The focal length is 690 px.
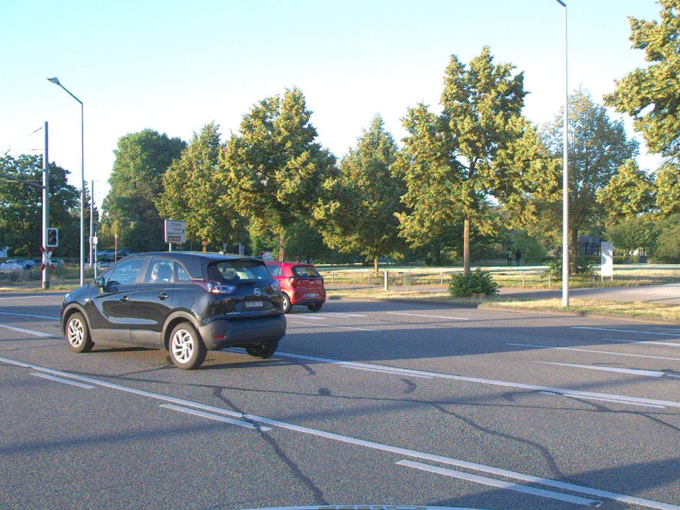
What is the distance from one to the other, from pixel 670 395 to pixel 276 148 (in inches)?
1078

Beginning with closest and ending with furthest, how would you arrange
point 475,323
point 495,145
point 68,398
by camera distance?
point 68,398 < point 475,323 < point 495,145

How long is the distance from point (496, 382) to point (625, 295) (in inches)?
781

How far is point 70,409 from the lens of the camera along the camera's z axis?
22.8 ft

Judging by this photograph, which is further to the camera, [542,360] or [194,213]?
[194,213]

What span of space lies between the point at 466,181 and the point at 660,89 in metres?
7.54

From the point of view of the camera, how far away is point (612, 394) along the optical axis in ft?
26.7

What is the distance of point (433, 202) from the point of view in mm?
26824

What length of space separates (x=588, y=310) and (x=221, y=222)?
29096mm

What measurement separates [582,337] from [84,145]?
30194mm

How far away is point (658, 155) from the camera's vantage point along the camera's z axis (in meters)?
21.2

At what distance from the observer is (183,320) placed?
30.9 feet

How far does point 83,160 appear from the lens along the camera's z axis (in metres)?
36.8

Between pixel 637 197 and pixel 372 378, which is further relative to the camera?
pixel 637 197

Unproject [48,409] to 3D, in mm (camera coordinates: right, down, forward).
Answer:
(-2917, 1476, 6851)

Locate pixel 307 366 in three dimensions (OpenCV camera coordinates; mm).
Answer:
(-473, 1542, 9924)

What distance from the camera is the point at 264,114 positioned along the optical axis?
33.4m

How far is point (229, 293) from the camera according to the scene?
913cm

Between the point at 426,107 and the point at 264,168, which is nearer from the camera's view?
the point at 426,107

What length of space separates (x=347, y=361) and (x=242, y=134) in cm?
2485

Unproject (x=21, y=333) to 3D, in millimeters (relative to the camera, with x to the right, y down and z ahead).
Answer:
(-6492, 1525, 13951)

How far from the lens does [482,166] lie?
25466 mm

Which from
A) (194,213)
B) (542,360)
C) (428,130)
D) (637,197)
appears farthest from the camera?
(194,213)
